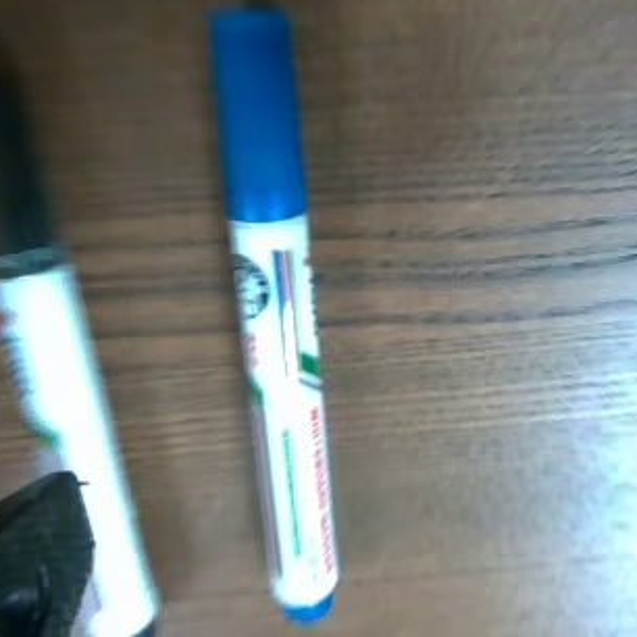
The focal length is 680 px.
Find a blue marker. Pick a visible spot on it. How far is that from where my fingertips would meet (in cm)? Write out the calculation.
Where the fingertips would meet: at (411, 507), depth ≈ 9.5 cm
Blue marker: at (248, 30), depth ≈ 12.3 cm
Forward = object depth − fingertip depth = 12.3 − 9.5 = 2.8 cm
Right of the fingertips ≈ -3.0 cm
Down from the fingertips ≈ -7.7 cm
Straight-line distance = √(forward² + right² + down²) = √(2.8² + (-3.0)² + (-7.7)²) = 8.7 cm
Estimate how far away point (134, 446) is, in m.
0.162
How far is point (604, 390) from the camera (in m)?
0.161
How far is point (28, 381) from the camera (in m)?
0.140
